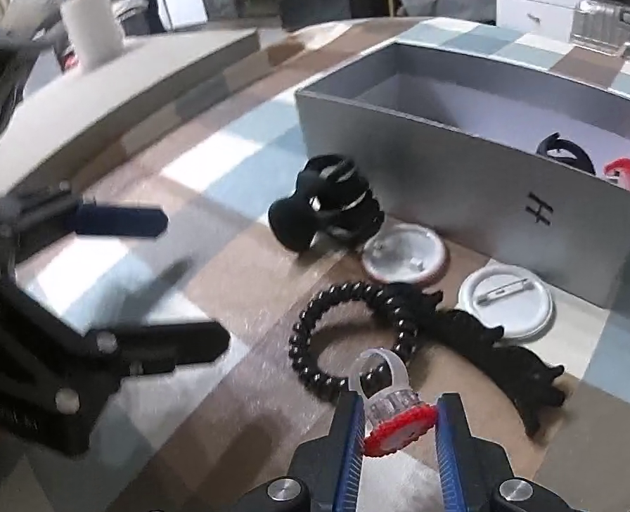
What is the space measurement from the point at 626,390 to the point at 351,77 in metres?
0.225

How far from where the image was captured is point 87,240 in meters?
0.287

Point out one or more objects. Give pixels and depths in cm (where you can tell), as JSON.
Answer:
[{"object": "black coil hair tie", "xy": [347, 341]}, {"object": "grey box", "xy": [460, 172], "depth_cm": 18.1}]

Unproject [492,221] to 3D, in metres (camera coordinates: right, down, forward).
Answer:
(0.080, -0.016, 0.184)

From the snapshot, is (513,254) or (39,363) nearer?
(39,363)

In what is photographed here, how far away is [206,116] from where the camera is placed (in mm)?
388

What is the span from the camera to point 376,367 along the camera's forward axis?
143 mm

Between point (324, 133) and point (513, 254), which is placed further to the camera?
point (324, 133)

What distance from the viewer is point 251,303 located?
0.691ft

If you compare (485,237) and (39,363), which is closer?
(39,363)

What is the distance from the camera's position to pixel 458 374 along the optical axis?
0.160 meters

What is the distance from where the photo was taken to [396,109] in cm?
29.3

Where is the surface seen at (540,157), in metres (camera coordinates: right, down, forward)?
(0.084, -0.039, 0.147)

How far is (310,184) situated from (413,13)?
71.27 inches

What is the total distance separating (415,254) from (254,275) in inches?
3.26

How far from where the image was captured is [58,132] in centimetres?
35.9

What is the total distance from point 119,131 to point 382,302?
0.311 metres

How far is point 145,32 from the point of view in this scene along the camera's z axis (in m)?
1.562
